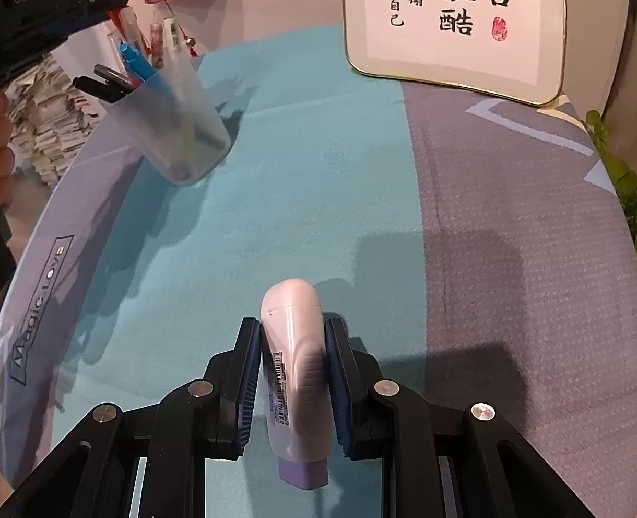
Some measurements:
How far back from the lens is the spot at pixel column 401, row 69, in cm?
23.5
How much distance separates the camera from the white correction tape @ column 295, row 358, in cm?
10.6
The pen cup @ column 169, row 124 — depth, in cm?
19.3
What is the distance between the camera and the spot at pixel column 255, row 380, in cm?
9.8
How far would I have to move to get from the white correction tape @ column 295, row 358 to the pen cup @ column 169, row 124 in a straight line, in cm?
18.1
Along the viewing direction, how far away is the spot at pixel column 285, row 430, in cm?
9.9
What's the range from the camera to the spot at pixel column 207, row 384, in cm?
7.8
What's the camera's distance to the spot at pixel column 363, row 259, in cm?
17.6
